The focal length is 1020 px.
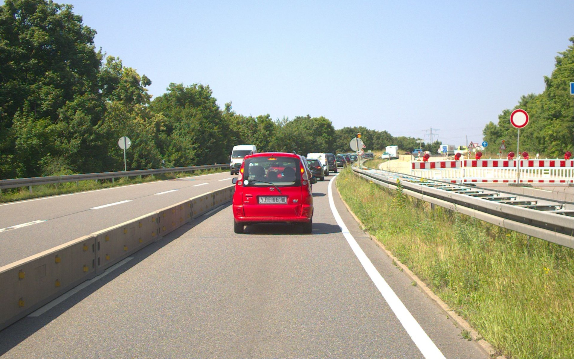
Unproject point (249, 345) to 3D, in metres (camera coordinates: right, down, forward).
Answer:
(-0.29, 1.38, 8.40)

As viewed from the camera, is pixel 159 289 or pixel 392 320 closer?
pixel 392 320

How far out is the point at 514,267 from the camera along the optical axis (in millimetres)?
10432

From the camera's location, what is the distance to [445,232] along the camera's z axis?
589 inches

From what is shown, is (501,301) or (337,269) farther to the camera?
(337,269)

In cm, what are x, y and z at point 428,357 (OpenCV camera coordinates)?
(111, 139, 792)

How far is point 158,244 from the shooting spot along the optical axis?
18004mm

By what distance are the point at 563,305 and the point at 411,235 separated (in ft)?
28.5

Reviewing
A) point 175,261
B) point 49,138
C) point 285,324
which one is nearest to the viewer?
point 285,324

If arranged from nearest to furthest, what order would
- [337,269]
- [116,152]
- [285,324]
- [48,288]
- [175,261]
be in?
[285,324] → [48,288] → [337,269] → [175,261] → [116,152]

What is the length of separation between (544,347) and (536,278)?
200 centimetres

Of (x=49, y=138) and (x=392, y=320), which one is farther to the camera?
(x=49, y=138)

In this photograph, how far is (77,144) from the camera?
61.6 meters

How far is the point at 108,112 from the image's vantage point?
223ft

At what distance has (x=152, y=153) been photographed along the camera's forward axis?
257ft

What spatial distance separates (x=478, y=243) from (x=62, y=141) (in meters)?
50.4

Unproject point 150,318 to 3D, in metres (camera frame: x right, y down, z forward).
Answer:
(-1.30, 1.36, 9.86)

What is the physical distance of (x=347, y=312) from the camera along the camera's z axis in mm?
10340

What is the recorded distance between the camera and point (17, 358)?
7.82 metres

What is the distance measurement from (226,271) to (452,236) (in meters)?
3.37

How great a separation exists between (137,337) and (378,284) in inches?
175

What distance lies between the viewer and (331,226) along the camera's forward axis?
23.3m

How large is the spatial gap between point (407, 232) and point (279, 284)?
617 cm
